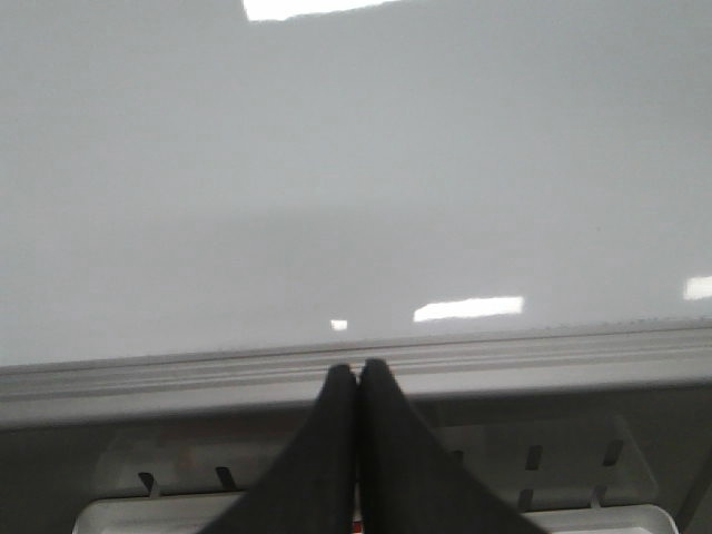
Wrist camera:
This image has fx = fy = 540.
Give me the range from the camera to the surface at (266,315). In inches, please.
Relative to the camera, the surface at (266,315) sits at a depth of 7.6 in.
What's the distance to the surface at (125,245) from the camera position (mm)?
The surface at (125,245) has a depth from the camera of 195 mm.
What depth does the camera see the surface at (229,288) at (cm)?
The surface at (229,288) appears at a camera distance of 19.4 cm.
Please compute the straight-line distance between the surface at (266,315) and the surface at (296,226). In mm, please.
A straight line from the surface at (266,315) to the surface at (296,226) would be 33 mm long.
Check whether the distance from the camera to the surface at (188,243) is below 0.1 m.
No
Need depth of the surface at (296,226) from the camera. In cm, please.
The surface at (296,226) sits 19.5 cm from the camera.
